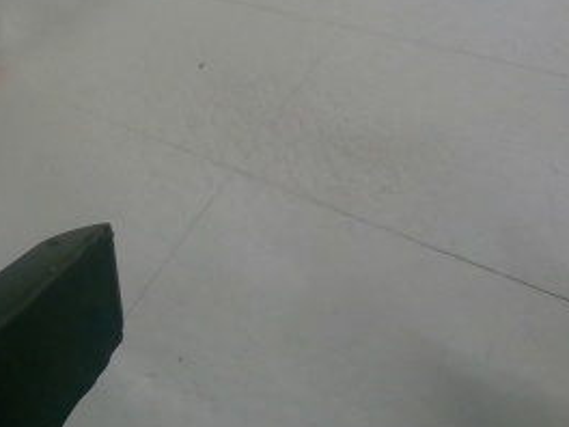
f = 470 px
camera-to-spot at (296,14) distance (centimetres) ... 23
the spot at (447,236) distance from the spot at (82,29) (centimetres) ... 22
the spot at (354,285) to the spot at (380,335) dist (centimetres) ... 2
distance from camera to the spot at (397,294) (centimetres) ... 15
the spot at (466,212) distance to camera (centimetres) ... 16
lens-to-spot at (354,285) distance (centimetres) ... 15
